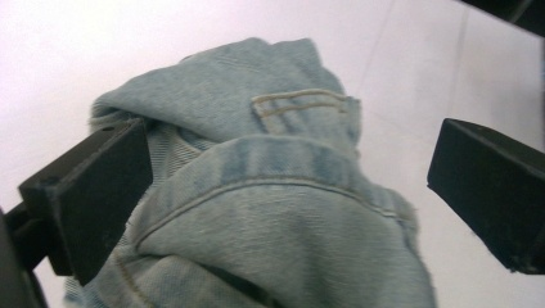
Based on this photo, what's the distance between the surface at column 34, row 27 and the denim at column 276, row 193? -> About 266 millimetres, straight-line.
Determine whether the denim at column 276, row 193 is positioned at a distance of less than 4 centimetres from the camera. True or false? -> false
